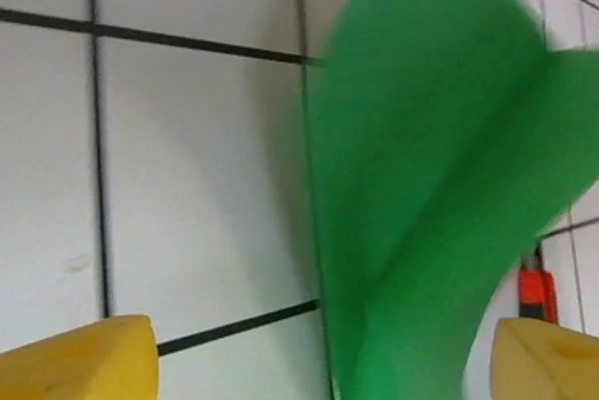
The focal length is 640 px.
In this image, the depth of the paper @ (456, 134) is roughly 26.5 centimetres.
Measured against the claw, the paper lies right.
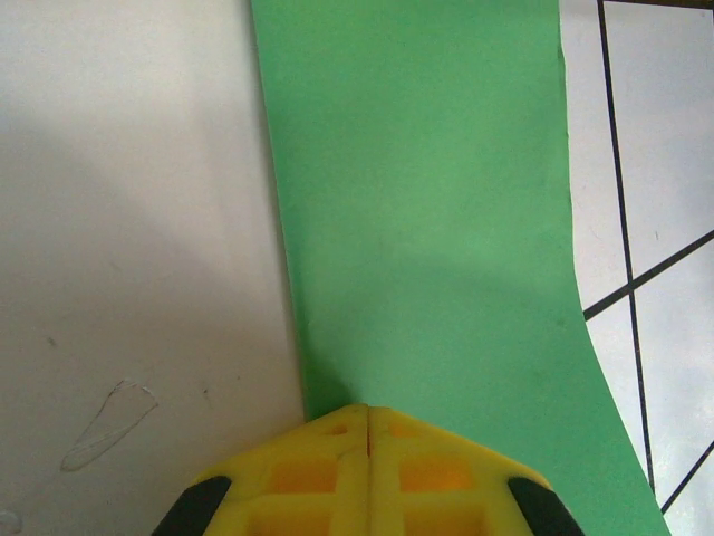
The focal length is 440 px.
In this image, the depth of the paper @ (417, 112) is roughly 10.1 centimetres.
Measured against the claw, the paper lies right.
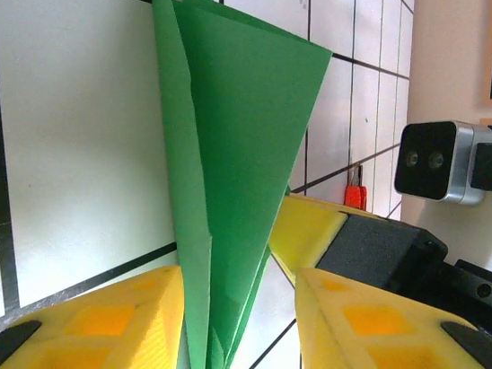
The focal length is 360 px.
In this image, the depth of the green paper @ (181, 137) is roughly 12.6 centimetres.
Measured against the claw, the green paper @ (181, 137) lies left.
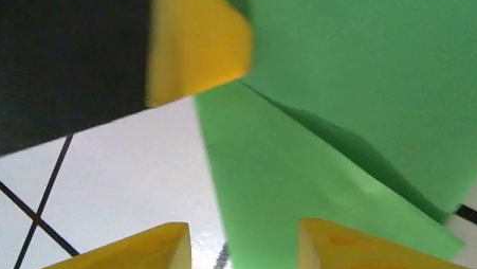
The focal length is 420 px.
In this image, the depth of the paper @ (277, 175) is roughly 15.7 centimetres.
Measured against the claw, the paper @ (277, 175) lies right.
